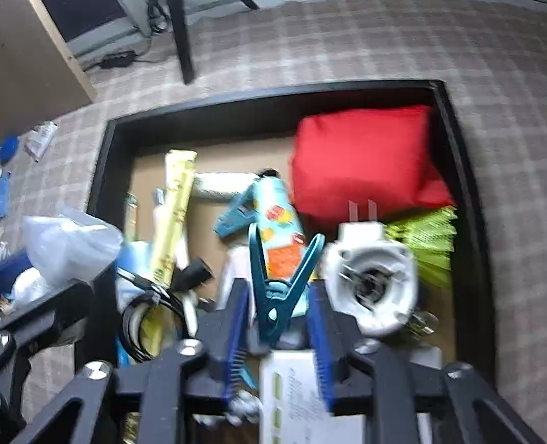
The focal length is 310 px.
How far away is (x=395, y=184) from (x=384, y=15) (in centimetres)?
25.7

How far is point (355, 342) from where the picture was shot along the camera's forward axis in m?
0.083

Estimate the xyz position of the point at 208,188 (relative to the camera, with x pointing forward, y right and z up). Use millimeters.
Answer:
(257, -54, 28)

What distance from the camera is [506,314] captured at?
192 millimetres

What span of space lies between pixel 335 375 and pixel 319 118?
0.208 metres

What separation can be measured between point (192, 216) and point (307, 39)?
0.755 ft

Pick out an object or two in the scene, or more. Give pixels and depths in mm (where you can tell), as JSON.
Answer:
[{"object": "teal peg", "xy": [280, 290]}, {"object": "green packet", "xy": [425, 239], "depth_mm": 179}]

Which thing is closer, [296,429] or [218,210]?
[296,429]

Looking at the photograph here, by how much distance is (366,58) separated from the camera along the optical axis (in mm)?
284

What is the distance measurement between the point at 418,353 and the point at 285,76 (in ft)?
0.896

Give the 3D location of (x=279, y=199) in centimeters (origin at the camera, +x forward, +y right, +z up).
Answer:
(22.0, 0.4, 1.6)

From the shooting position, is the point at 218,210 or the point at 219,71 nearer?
the point at 218,210

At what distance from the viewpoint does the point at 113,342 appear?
238mm

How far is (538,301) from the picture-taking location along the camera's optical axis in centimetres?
18.6

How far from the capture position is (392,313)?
15.1 cm

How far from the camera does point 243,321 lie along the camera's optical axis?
99mm

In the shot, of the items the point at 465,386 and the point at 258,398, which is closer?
the point at 465,386

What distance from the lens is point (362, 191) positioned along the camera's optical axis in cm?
19.7
